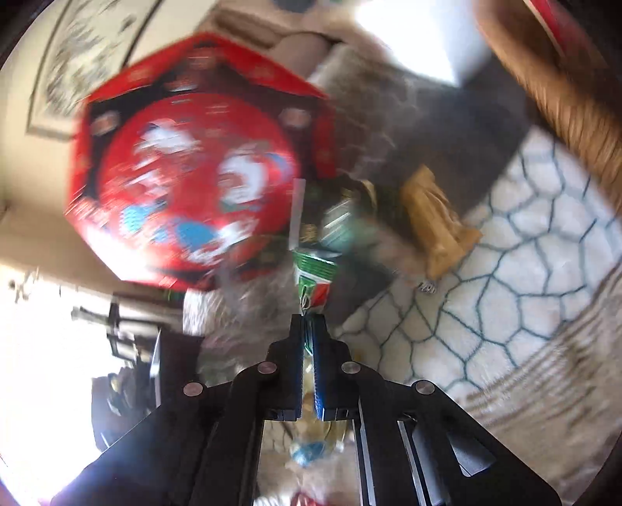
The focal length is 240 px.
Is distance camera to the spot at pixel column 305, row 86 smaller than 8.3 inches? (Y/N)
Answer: Y.
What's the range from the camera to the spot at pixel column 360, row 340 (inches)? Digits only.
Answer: 6.8
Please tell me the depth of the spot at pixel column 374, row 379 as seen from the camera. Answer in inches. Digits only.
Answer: 2.8
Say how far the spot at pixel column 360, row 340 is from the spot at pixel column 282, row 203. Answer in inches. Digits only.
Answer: 5.3
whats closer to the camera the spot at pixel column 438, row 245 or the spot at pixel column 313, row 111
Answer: spot at pixel column 438, row 245
